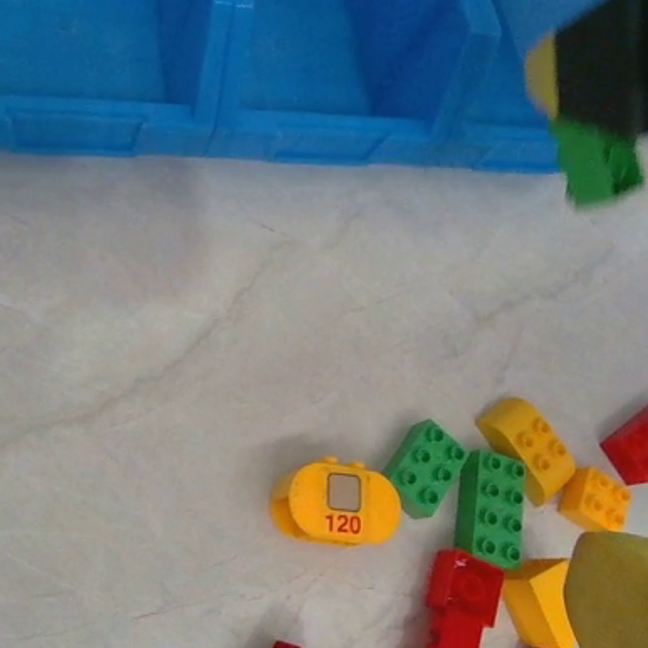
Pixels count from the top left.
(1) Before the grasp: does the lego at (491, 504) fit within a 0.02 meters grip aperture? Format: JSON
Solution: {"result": false}
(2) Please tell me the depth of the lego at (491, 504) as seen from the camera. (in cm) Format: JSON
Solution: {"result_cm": 38.0}
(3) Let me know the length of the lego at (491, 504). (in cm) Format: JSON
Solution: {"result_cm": 6.2}
